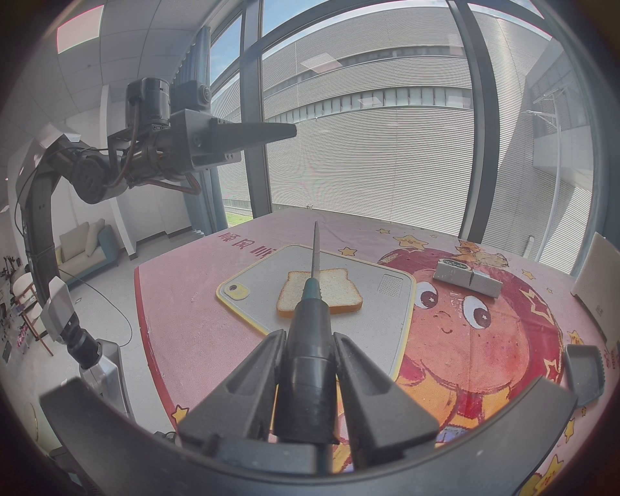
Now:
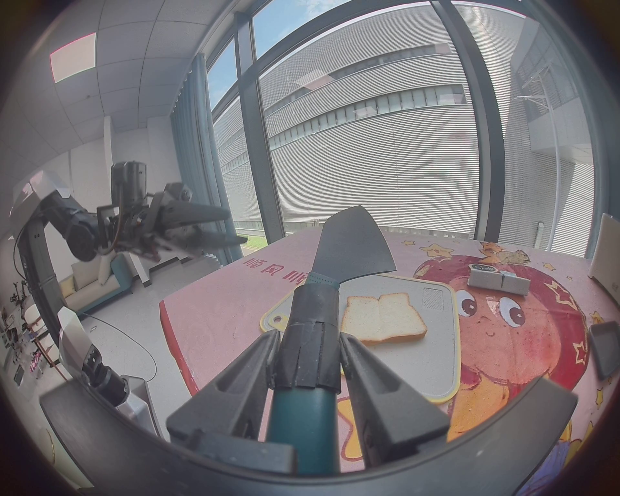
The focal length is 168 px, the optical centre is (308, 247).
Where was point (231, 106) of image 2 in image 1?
[231, 82]
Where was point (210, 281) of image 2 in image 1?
[184, 251]
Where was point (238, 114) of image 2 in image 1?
[237, 91]
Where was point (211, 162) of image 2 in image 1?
hidden
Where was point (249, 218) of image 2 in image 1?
[238, 196]
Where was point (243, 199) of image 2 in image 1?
[235, 177]
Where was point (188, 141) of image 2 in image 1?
hidden
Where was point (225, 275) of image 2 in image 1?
[199, 247]
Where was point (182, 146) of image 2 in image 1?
hidden
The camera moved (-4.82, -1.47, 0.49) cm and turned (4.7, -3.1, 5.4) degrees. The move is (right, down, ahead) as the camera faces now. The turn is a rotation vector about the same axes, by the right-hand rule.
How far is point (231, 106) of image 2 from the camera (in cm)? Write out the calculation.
Match in image 1: (231, 82)
Lens distortion: too large to triangulate
Estimated depth ≈ 123.4 cm
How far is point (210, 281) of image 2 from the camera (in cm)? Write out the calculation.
Match in image 1: (184, 251)
Lens distortion: too large to triangulate
Estimated depth ≈ 37.8 cm
